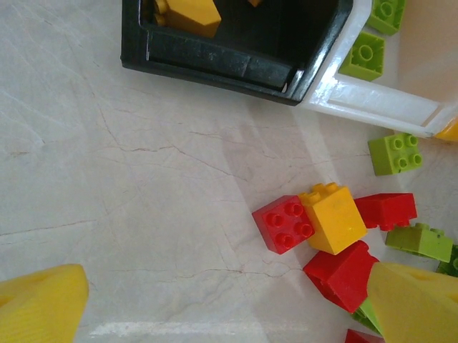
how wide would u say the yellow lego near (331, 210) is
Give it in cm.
Probably around 3.4 cm.

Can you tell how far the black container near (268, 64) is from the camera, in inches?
7.0 in or so.

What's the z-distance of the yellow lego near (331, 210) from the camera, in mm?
193 mm or so.

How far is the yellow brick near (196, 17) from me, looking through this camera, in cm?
Close to 17.6 cm.

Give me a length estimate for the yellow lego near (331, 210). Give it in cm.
My estimate is 5.0 cm.

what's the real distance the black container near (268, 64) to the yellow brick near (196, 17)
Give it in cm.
I'd say 5.4 cm.

